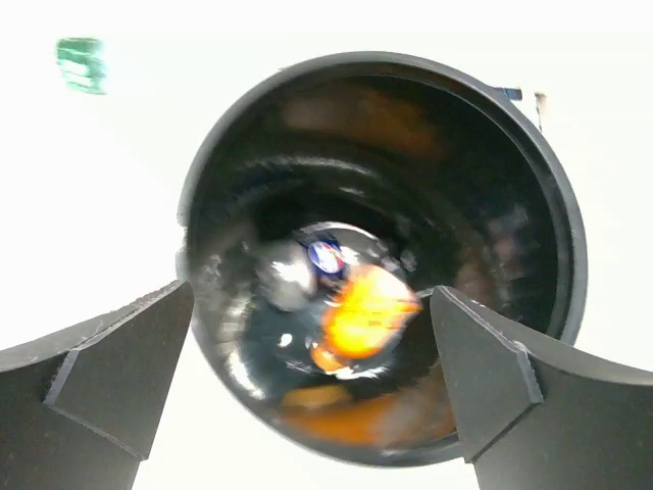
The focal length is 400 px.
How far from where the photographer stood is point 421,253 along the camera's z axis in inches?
14.72

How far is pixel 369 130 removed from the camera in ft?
0.989

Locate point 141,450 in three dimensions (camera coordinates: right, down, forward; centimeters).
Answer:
(-5.3, 5.7, 11.2)

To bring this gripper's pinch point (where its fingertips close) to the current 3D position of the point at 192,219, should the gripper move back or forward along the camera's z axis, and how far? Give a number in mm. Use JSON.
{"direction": "forward", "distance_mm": 80}

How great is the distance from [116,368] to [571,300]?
0.226 meters

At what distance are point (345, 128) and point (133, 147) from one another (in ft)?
1.125

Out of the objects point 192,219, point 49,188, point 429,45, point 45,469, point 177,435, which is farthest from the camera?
point 429,45

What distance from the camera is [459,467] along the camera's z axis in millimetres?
445

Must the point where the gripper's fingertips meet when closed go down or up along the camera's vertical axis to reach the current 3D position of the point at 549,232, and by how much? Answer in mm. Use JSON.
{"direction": "up", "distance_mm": 28}

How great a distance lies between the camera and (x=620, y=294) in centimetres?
50.6

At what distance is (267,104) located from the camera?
0.244 meters

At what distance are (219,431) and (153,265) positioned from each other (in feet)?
0.675

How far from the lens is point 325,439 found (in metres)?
0.218

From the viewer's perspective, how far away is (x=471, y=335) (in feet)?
0.356

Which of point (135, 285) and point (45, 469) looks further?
point (135, 285)

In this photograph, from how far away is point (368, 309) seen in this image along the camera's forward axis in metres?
0.380

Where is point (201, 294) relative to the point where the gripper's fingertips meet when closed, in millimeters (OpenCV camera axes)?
(-69, 10, 91)

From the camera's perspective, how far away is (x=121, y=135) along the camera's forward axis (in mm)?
515

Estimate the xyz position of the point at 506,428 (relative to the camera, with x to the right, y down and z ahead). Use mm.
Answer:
(40, 39, 88)

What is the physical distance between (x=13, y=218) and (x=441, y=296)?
21.35 inches

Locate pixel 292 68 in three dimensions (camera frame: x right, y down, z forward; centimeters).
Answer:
(-2.1, -11.1, 24.2)

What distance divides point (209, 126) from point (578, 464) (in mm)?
542

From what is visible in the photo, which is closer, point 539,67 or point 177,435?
point 177,435

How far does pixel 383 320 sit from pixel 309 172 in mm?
155

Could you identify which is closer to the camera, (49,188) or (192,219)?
(192,219)

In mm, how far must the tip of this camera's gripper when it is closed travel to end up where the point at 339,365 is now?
241

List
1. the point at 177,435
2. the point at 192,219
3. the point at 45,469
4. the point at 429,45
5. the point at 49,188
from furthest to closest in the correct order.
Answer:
the point at 429,45
the point at 49,188
the point at 177,435
the point at 192,219
the point at 45,469
